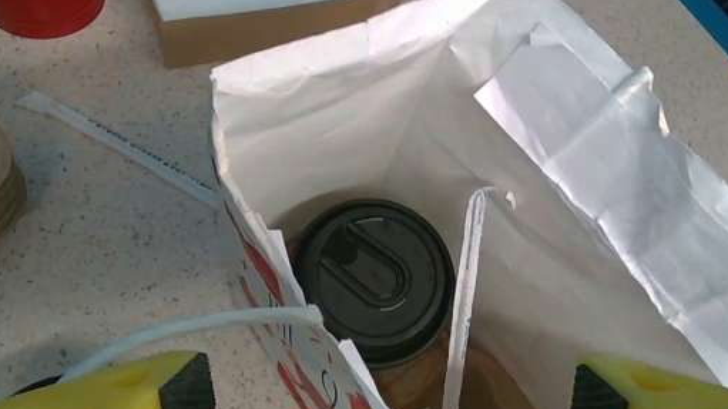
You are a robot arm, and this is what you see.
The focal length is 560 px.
By how much should the gripper move forward to bring its tips level with the takeout coffee near (373, 270)? Use cm.
16.4 cm
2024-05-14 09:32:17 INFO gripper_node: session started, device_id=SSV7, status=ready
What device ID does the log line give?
The log line gives the device ID as SSV7.
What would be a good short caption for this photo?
Lidded cup in an open white paper bag
How far would my fingertips travel in a straight line to get to the bag near (352, 107)? Use cm.
14.9 cm
How much left-right adjustment before the fingers are lined up with the takeout coffee near (373, 270)? Use cm.
left: 0.8 cm
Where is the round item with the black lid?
Inside the paper bag
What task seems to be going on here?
A gripper seems to be putting a lidded cup into a paper bag or taking it out.
